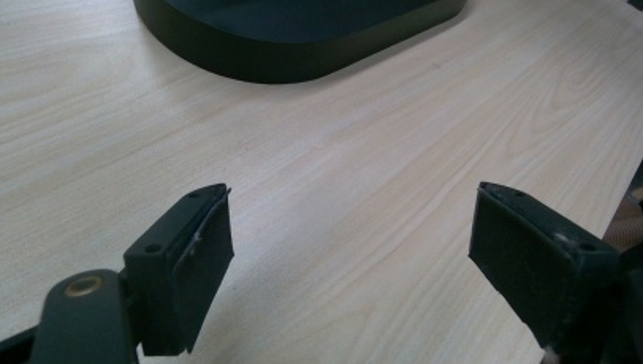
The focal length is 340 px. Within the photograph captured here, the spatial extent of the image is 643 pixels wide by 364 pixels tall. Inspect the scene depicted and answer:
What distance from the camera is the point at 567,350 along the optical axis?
7.1 cm

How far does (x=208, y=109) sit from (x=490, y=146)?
172mm

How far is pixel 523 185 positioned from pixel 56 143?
24.7cm

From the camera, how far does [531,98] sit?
259 mm

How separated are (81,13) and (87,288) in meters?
0.19

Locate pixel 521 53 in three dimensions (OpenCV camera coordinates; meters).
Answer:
(0.170, -0.110, 0.291)

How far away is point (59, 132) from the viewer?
14.9 centimetres

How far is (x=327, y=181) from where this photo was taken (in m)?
0.17

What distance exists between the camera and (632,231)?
0.30m

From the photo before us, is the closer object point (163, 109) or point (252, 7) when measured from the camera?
point (163, 109)

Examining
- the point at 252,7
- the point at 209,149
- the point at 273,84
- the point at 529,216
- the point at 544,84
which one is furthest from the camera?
the point at 544,84

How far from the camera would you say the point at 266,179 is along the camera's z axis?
16.5 centimetres

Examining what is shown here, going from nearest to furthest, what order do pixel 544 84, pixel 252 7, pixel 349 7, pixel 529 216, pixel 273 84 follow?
pixel 529 216 → pixel 273 84 → pixel 252 7 → pixel 349 7 → pixel 544 84

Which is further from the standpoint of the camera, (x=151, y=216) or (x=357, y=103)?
(x=357, y=103)

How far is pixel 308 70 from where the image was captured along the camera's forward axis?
7.76 inches

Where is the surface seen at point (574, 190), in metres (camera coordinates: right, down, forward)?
(0.161, 0.006, 0.220)

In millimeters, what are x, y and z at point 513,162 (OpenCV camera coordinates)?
(122, -13, 218)

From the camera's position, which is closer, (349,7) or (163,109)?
(163,109)

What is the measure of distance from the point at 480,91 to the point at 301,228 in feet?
0.58

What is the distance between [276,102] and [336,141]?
1.59 inches

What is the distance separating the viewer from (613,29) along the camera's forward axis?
370mm

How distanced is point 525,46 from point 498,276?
0.28m

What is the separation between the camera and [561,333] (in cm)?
7.0
